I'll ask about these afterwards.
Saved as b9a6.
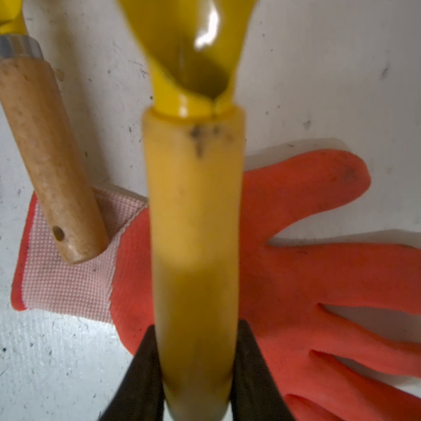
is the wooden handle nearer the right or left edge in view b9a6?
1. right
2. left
2. left
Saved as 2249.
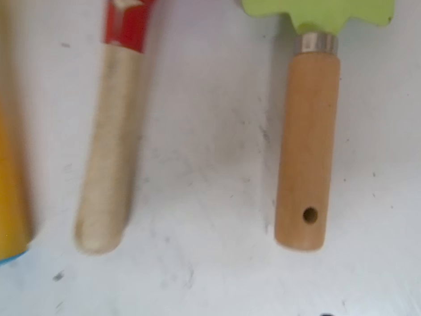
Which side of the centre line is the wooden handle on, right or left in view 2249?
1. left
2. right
2. right
